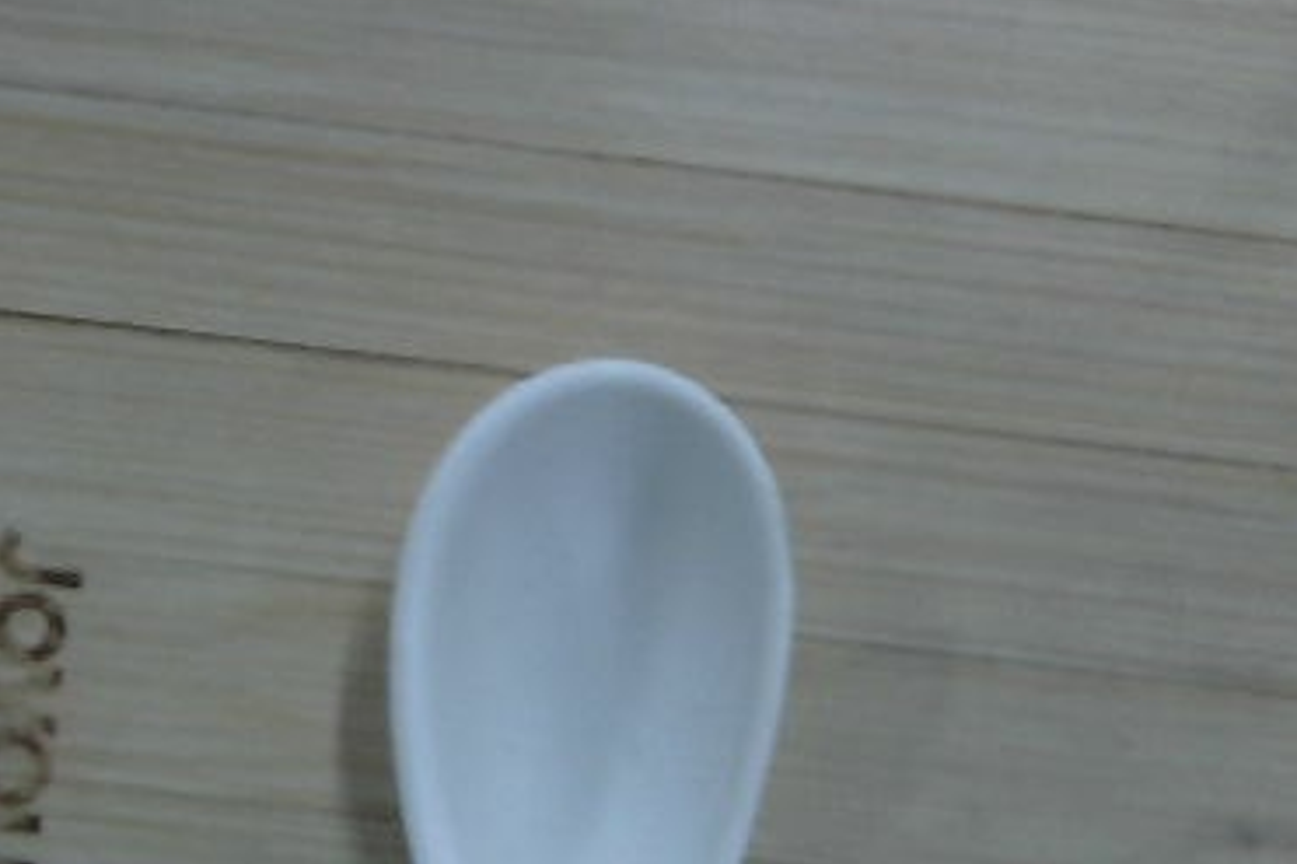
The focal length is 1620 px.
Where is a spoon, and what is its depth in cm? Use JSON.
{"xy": [592, 592], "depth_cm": 15.2}
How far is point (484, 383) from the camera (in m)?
0.16
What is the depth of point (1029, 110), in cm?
16.0
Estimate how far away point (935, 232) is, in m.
0.16
